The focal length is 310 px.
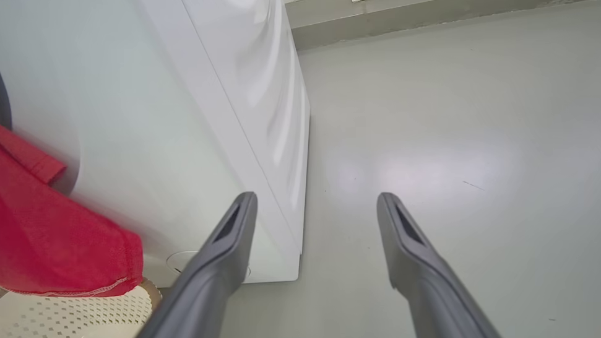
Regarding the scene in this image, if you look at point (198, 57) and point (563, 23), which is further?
point (563, 23)

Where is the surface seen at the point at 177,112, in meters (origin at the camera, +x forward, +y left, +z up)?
(0.210, 0.086, 0.039)

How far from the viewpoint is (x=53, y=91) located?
218 millimetres

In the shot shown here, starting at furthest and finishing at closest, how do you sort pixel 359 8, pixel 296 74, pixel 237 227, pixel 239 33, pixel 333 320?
1. pixel 359 8
2. pixel 296 74
3. pixel 333 320
4. pixel 239 33
5. pixel 237 227

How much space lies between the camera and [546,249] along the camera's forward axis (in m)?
0.39

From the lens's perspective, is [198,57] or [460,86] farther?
[460,86]

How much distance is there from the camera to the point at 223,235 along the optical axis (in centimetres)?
8.3

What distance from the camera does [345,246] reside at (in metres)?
0.47

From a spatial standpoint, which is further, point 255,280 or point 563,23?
point 563,23

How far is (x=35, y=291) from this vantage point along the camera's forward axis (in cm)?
27.7

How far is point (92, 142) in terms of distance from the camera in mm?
236

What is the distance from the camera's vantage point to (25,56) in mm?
201

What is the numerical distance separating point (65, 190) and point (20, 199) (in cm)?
3.8

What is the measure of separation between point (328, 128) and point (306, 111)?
2.56 inches

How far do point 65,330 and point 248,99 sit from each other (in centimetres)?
46.1

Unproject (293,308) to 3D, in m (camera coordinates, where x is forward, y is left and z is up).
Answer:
(0.429, 0.011, -0.191)

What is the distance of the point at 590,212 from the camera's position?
404mm

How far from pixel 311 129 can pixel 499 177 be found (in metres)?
0.36

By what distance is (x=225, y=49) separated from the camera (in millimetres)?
258

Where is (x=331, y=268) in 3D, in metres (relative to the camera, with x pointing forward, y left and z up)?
(0.452, -0.044, -0.145)

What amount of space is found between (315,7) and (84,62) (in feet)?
2.86

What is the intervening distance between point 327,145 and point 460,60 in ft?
1.26

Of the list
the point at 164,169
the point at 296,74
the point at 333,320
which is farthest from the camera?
the point at 296,74
